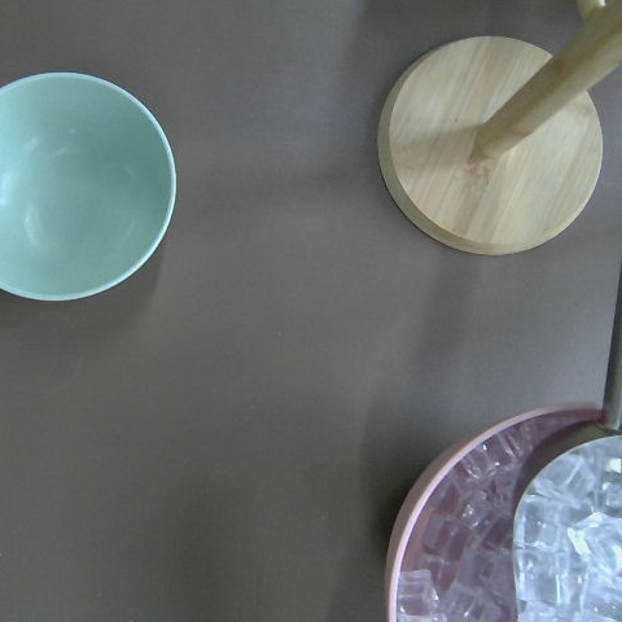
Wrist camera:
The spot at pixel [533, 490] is 9.0 cm above the work surface.
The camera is 39.1 cm above the work surface.
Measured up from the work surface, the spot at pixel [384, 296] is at 0.0 cm.
